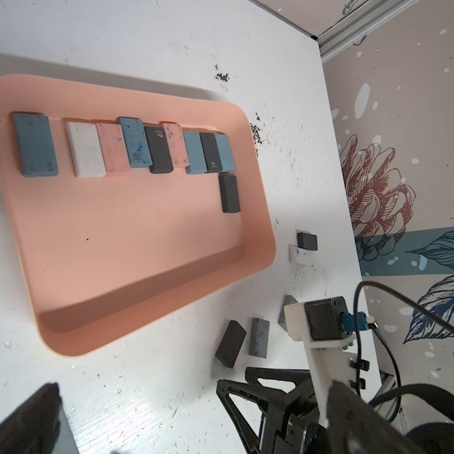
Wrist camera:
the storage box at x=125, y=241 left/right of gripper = left
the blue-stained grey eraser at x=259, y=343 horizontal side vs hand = right
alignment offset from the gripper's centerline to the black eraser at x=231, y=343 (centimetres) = 5 to the right / 16 down
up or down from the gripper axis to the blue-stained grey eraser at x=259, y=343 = down
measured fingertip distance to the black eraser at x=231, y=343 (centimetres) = 25
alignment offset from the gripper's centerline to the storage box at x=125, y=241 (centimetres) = 6 to the left / 3 down
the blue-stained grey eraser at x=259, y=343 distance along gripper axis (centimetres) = 20
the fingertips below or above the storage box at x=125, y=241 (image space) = below
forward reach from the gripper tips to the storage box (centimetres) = 17
